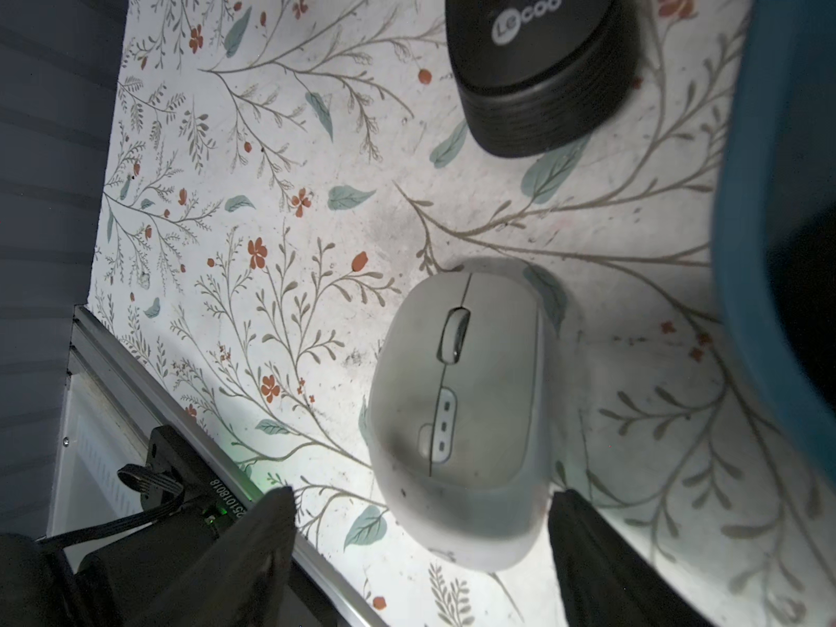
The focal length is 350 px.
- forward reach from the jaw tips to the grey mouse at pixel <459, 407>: 2.2 cm
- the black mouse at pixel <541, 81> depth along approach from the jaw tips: 5.9 cm
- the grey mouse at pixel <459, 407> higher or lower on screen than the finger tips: higher
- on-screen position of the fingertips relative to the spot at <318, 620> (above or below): above
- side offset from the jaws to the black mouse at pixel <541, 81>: right 3.4 cm
